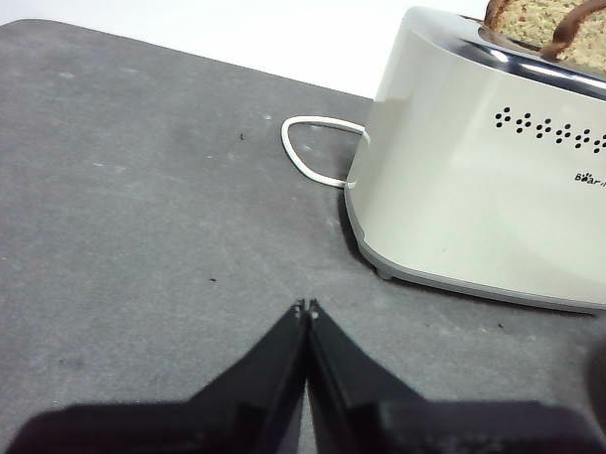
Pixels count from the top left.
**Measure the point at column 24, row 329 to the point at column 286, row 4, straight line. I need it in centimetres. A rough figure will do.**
Approximately 61 cm

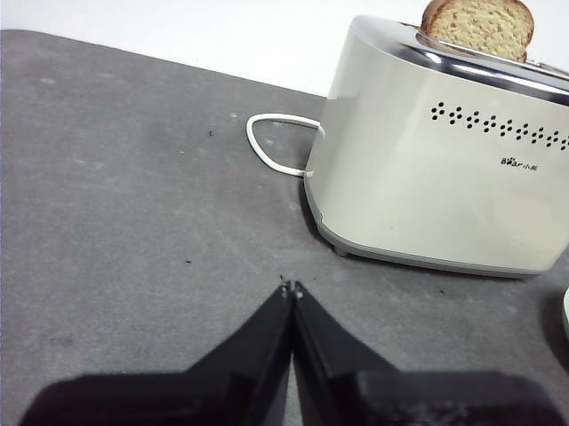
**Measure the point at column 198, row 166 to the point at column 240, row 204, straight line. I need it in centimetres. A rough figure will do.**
Approximately 8 cm

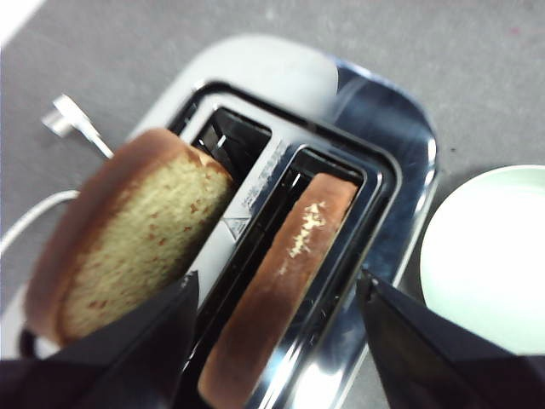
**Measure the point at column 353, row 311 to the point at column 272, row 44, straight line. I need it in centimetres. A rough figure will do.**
Approximately 16 cm

